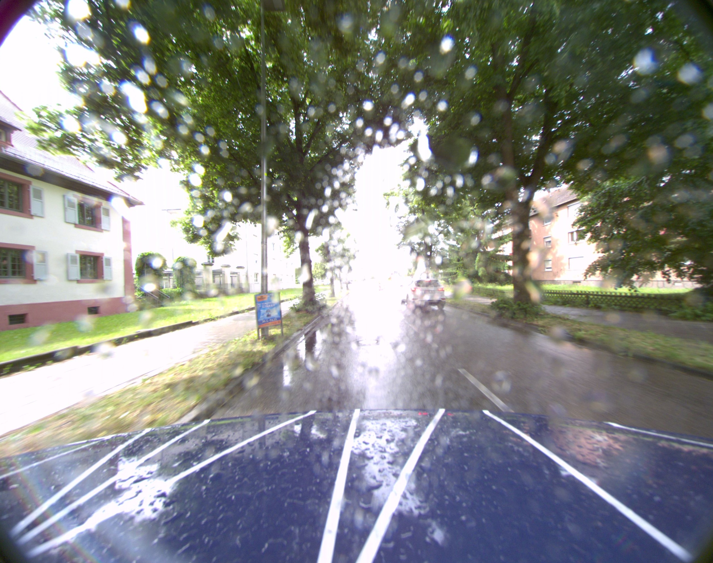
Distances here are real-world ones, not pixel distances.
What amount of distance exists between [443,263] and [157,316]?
66.6ft

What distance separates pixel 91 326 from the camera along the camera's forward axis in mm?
9987

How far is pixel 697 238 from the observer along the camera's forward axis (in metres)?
8.65

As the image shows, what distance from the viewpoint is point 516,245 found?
353 inches

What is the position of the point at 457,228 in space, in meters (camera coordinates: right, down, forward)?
(9.41, -5.28, 23.78)

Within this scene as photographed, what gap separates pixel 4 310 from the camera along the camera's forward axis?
10.5 meters

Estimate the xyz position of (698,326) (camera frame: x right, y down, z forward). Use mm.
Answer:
(9462, 1174, 6952)

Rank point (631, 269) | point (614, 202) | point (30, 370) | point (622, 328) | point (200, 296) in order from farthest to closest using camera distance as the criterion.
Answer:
point (200, 296), point (614, 202), point (631, 269), point (622, 328), point (30, 370)

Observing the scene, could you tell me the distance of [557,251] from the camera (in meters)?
28.4

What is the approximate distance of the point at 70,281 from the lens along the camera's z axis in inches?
509

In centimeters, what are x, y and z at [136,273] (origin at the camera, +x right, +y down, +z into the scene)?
(-1553, -74, 1754)

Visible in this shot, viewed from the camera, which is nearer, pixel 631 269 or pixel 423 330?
pixel 423 330

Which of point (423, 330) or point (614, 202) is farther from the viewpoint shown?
point (614, 202)

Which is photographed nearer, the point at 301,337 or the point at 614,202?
the point at 301,337

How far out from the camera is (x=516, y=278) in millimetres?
8980

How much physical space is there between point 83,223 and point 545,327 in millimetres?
22306

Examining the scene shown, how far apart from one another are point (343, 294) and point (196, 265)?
14.9 m

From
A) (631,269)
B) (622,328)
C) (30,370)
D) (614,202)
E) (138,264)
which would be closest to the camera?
(30,370)

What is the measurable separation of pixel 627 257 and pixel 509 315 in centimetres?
1045

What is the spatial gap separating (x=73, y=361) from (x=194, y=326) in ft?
12.3

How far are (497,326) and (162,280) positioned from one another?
21.9m

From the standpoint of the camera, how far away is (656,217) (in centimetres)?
999

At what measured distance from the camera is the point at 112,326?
9.85 meters
